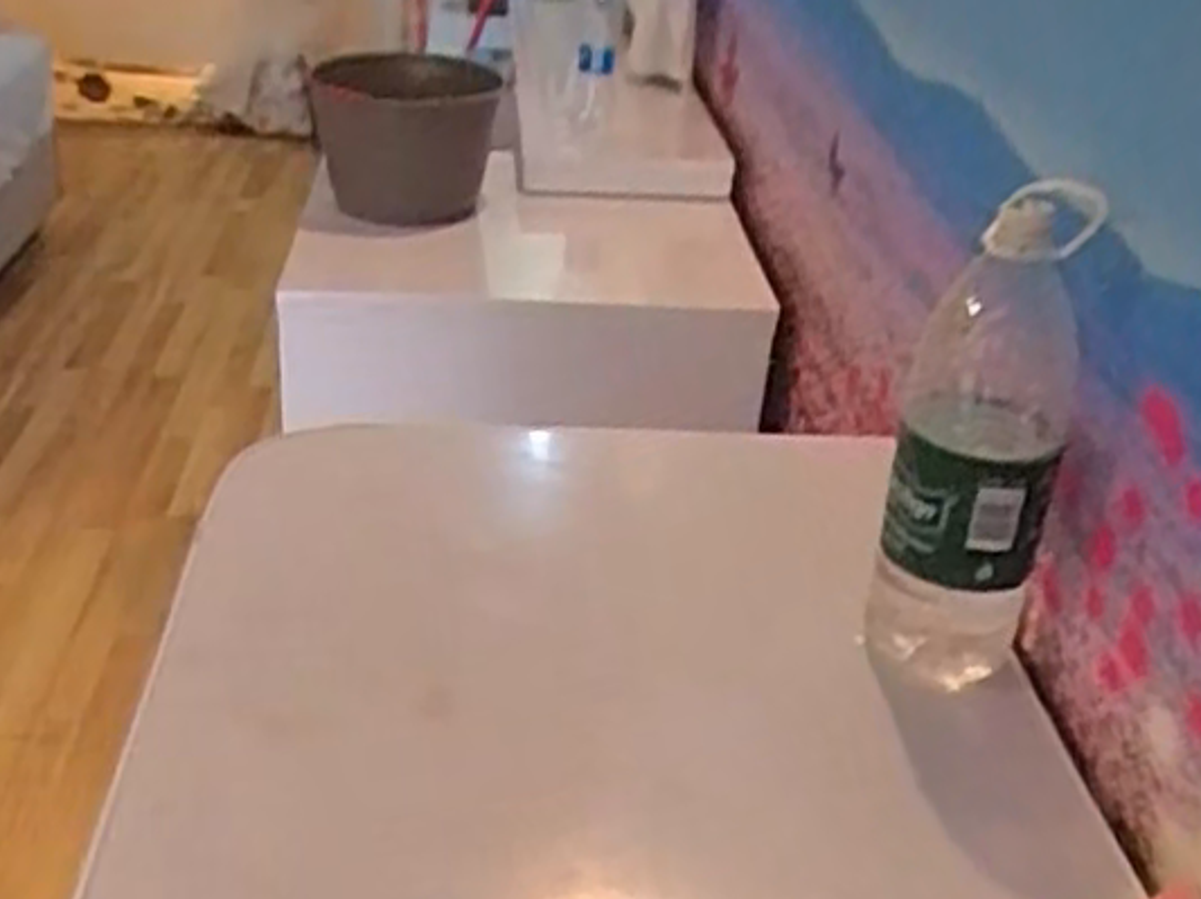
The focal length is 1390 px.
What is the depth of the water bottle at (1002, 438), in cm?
80.5
